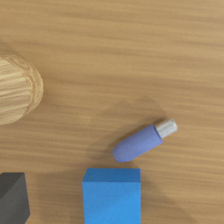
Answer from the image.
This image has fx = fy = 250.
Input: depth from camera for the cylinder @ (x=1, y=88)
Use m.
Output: ~0.149 meters
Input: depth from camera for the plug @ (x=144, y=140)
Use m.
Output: ~0.166 meters
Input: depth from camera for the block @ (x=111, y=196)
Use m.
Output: ~0.170 meters
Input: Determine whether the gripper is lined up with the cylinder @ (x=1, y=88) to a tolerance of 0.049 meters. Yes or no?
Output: no
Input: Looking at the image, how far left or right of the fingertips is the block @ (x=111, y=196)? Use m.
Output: left by 0.016 meters
